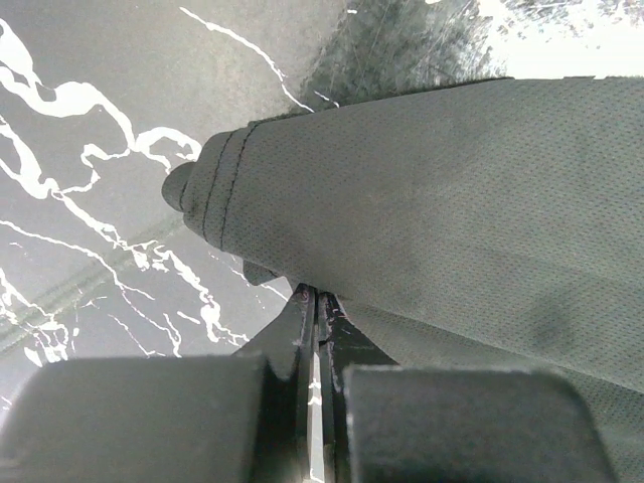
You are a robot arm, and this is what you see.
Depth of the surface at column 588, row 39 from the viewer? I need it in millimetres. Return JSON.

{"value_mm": 107}

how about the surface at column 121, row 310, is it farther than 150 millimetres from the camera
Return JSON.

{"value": true}

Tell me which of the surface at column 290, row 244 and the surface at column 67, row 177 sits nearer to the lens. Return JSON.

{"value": "surface at column 290, row 244"}

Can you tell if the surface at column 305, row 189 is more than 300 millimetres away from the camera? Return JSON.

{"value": false}

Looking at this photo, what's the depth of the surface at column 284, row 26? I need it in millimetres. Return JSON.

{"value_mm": 123}

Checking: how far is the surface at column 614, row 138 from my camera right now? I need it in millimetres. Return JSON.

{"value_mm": 104}

